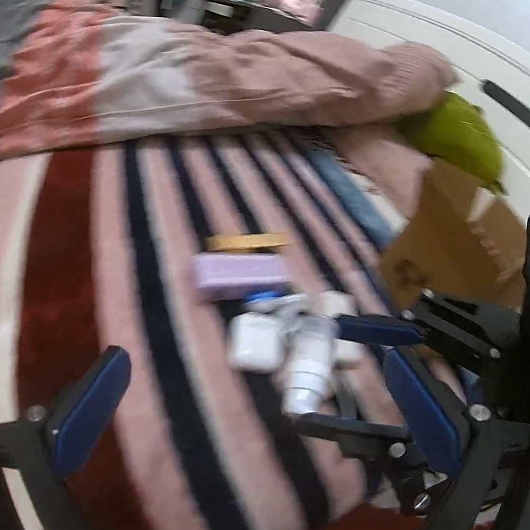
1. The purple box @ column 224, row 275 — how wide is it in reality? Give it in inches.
About 1.7in across.
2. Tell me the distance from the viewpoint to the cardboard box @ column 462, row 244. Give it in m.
I'd say 0.257m.
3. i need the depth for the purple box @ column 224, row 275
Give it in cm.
Approximately 27.0cm.
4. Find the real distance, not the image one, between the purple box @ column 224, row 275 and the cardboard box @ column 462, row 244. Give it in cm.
Somewhere around 23.7cm.
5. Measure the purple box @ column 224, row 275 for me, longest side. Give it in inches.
Roughly 3.6in.
